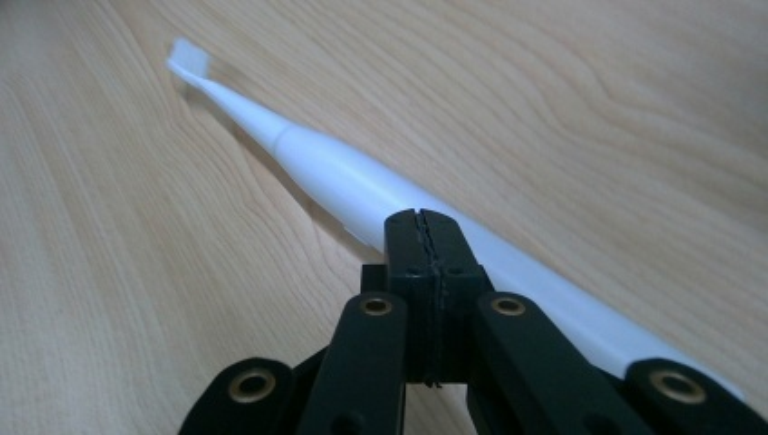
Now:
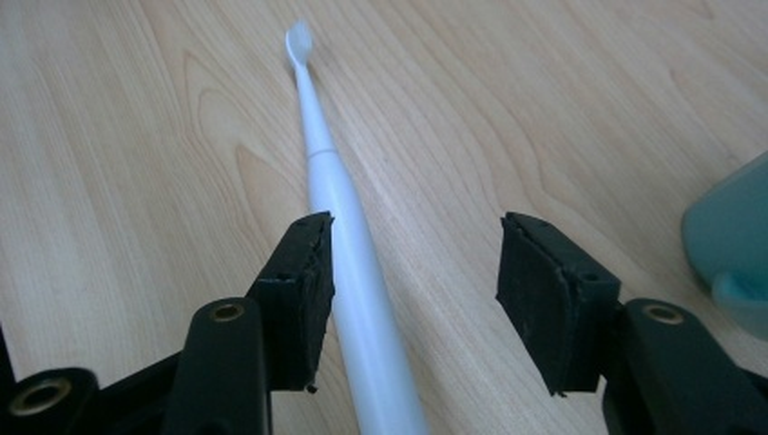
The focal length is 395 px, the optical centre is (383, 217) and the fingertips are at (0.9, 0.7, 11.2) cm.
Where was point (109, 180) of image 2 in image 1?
[88, 183]
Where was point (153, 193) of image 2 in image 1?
[140, 187]
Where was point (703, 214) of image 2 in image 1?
out of view
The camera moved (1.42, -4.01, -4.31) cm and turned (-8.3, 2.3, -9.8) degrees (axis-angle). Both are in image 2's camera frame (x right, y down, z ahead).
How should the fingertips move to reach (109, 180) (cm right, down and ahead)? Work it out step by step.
Same point in image 1: (88, 183)
Lens distortion: small
With the camera's turn undone = (88, 183) rotated by (8.3, -2.3, 9.8) degrees = (68, 67)
Parallax in y = 67 - 180 = -113 px
Pixels from centre = 67 - 217 = -150 px
Depth = (focal length · move down - pixels from centre · move ahead) / parallax = (395 · (-4.01) - (-150) · (-4.31)) / (-113) = (-1583.95 - 646.5) / (-113) = -2230.45 / (-113) = 19.7 cm
Right of the camera = (x - centre x) · depth / focal length = (109 - 383) · 19.7 / 395 = -13.7 cm
Down from the camera = (y - centre y) · depth / focal length = (180 - 217) · 19.7 / 395 = -1.8 cm
Offset = (right, down, depth) - fingertips = (-13.7, -1.8, 19.7) - (0.9, 0.7, 11.2) = (-14.6, -2.5, 8.5) cm
Would closing now pinch that exact spot? no
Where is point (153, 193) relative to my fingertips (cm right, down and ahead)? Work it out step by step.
Same point in image 1: (140, 187)
Lens distortion: small
With the camera's turn undone = (140, 187) rotated by (8.3, -2.3, 9.8) degrees = (124, 82)
Parallax in y = 82 - 193 = -111 px
Pixels from centre = 82 - 217 = -135 px
Depth = (focal length · move down - pixels from centre · move ahead) / parallax = (395 · (-4.01) - (-135) · (-4.31)) / (-111) = (-1583.95 - 581.85) / (-111) = -2165.8 / (-111) = 19.5 cm
Right of the camera = (x - centre x) · depth / focal length = (153 - 383) · 19.5 / 395 = -11.4 cm
Down from the camera = (y - centre y) · depth / focal length = (193 - 217) · 19.5 / 395 = -1.2 cm
Offset = (right, down, depth) - fingertips = (-11.4, -1.2, 19.5) - (0.9, 0.7, 11.2) = (-12.3, -1.9, 8.3) cm
Would closing now pinch that exact spot? no
